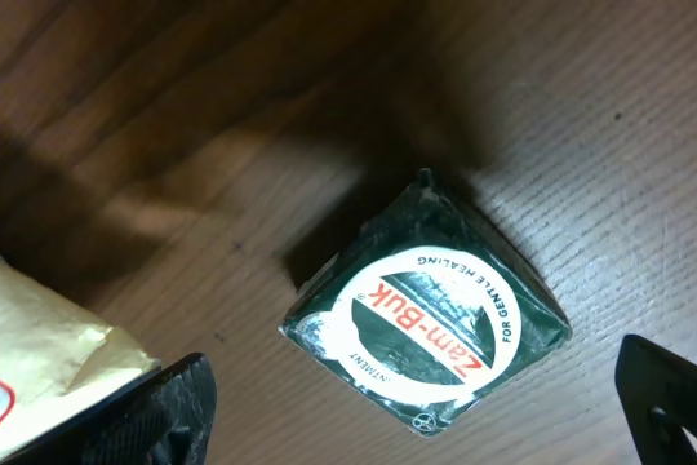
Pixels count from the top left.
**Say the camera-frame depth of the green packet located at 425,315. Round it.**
12 cm

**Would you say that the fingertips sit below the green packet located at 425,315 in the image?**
yes

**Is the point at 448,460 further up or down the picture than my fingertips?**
down

